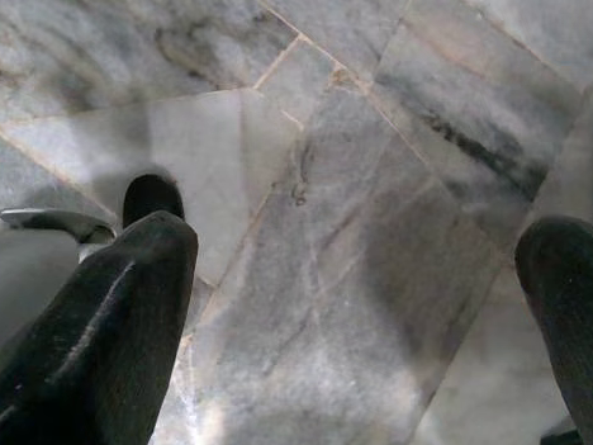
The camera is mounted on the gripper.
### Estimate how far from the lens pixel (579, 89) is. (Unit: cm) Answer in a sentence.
Along the camera's viewing axis, pixel (579, 89) is 69 centimeters out.

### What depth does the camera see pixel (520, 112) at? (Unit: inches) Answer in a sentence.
Pixel (520, 112) is at a depth of 27 inches.

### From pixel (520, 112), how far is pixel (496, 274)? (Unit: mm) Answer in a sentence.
In the real scene, pixel (520, 112) and pixel (496, 274) are separated by 223 millimeters, point to point.

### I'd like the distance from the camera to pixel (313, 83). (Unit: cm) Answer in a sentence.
Seen from the camera, pixel (313, 83) lies at a depth of 65 centimeters.

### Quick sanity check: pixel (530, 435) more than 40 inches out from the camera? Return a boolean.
False

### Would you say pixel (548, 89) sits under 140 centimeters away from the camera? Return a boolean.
True

